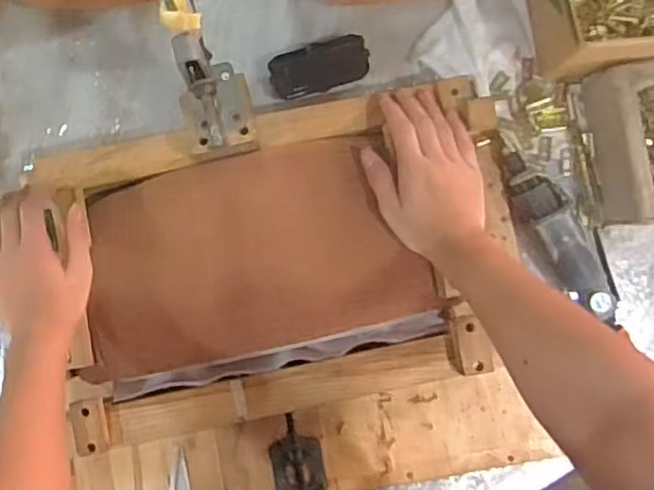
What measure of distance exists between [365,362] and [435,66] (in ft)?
1.12

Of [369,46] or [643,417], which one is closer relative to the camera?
[643,417]

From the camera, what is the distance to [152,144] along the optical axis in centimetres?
70.0

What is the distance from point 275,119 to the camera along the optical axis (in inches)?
27.39

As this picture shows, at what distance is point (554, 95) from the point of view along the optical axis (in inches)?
30.28

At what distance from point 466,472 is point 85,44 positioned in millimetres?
655

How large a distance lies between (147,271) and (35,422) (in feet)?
0.66

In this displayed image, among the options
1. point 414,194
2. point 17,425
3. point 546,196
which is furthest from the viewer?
point 546,196

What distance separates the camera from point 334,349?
0.72 meters

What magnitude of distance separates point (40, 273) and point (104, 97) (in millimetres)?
275

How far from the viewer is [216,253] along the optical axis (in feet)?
2.23

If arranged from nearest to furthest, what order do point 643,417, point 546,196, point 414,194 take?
point 643,417, point 414,194, point 546,196

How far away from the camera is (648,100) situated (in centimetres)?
73.5

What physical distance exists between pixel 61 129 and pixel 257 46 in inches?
10.00

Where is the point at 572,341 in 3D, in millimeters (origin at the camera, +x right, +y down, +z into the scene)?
(169, 68, 495)

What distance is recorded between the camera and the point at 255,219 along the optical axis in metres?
0.67

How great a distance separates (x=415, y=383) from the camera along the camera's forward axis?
717mm

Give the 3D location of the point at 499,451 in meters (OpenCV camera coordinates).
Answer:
(0.178, 0.221, 0.741)

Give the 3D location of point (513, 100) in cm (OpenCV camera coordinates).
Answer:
(20.4, -16.3, 77.1)

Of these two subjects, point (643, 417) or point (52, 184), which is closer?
point (643, 417)

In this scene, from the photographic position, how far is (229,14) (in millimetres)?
756

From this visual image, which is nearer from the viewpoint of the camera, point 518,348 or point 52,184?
point 518,348

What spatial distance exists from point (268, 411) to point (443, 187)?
0.29 meters
